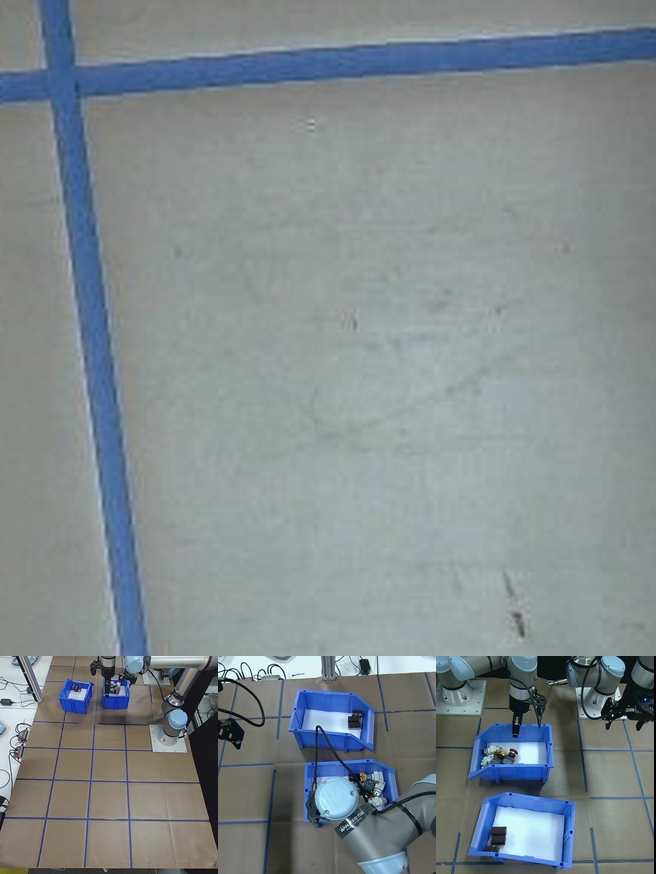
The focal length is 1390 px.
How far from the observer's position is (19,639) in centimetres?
52.4

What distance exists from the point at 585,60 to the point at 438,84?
0.159 feet

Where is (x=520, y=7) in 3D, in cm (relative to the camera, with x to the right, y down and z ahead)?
(6.1, -10.3, 44.4)

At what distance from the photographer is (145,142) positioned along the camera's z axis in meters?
0.482

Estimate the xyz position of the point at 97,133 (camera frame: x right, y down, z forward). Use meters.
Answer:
(-0.075, -0.065, 0.486)

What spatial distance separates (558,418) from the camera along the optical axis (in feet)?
1.516

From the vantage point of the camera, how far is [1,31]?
0.488 m

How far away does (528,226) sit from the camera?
0.455m

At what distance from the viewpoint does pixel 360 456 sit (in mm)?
482

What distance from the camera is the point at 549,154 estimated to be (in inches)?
17.68

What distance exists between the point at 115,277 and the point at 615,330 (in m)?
0.171

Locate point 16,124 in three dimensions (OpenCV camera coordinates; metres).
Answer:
(-0.102, -0.068, 0.492)

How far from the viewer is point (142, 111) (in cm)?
48.1

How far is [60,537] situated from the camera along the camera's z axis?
513 mm

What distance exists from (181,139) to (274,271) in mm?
53

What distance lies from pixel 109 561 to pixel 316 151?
16.4 centimetres

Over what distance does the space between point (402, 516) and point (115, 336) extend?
11.6 cm

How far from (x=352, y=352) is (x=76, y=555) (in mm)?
125
